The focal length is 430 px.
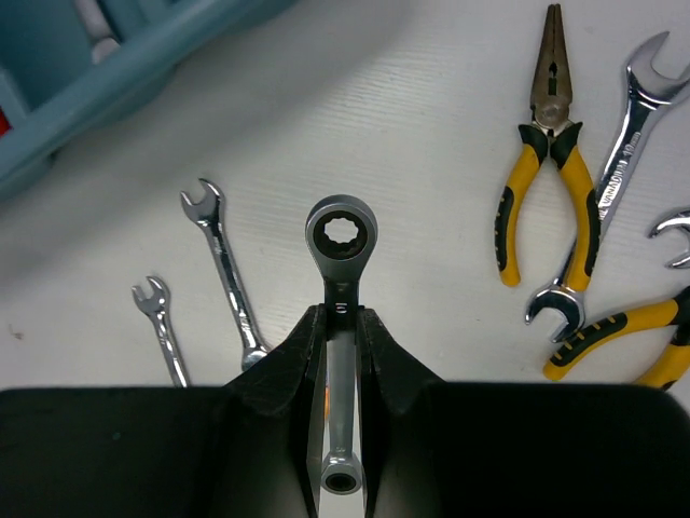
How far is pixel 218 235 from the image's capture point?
0.31 metres

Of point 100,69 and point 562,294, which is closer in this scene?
point 100,69

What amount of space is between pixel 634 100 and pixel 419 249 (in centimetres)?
14.7

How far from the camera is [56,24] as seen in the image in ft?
0.96

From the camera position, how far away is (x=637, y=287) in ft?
0.83

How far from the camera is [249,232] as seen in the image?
0.30 metres

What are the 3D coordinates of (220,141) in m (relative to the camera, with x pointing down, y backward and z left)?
(-0.081, -0.297, 0.085)

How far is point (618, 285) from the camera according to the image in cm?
25.5

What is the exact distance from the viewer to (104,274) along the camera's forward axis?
13.29 inches

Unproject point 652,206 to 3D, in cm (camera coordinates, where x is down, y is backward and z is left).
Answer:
(-2.9, -24.4, -18.1)

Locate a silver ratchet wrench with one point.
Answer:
(342, 243)

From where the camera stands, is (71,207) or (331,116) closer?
(331,116)

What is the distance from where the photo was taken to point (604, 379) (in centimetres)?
26.5

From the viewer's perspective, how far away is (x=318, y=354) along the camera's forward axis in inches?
4.04

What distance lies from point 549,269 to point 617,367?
0.246ft

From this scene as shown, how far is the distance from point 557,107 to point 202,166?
9.13 inches

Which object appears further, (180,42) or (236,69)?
(236,69)

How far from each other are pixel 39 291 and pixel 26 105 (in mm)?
163
